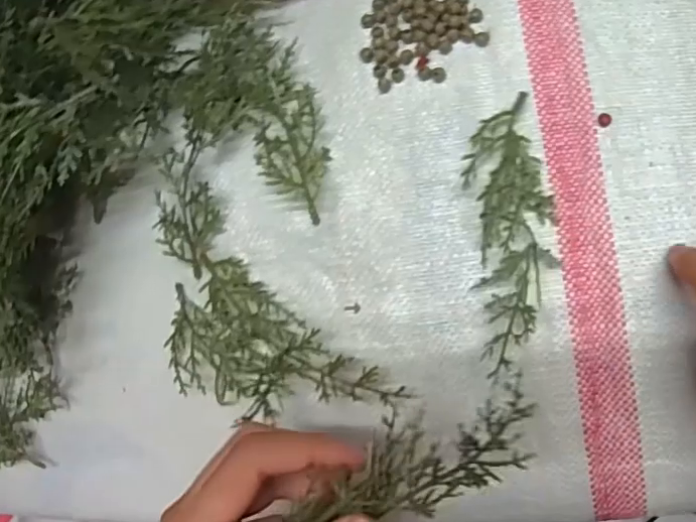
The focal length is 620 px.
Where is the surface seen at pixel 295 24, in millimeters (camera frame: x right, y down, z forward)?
(-35, -133, 334)

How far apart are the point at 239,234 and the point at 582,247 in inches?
7.10

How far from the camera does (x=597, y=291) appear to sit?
11.37 inches

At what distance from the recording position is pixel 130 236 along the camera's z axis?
365mm

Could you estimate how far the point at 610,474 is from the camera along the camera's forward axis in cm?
28.6

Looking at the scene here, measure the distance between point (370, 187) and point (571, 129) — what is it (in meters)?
0.11

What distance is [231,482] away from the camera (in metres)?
0.22

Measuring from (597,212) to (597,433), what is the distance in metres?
0.11

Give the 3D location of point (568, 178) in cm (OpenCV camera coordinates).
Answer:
(10.8, -4.3, 29.4)

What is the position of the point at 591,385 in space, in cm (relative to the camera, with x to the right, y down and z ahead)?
(12.1, 6.2, 28.8)

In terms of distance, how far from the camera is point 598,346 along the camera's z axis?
0.946 feet

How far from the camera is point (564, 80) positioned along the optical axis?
0.963ft

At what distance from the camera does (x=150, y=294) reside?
359mm

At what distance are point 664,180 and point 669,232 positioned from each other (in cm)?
2.7

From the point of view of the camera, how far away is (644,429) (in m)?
0.28

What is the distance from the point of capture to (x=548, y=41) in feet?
0.97
